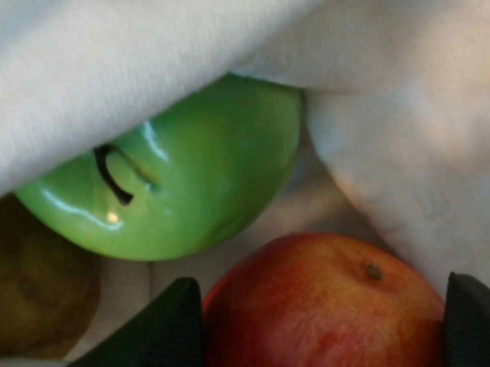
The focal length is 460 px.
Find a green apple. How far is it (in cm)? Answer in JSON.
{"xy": [185, 178], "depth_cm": 9.6}
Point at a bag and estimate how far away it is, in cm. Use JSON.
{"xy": [455, 127], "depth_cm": 14.0}
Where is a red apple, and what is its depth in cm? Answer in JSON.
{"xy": [322, 300], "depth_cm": 11.0}
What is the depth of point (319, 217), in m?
0.165
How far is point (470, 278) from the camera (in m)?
0.113
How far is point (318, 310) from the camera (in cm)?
10.8
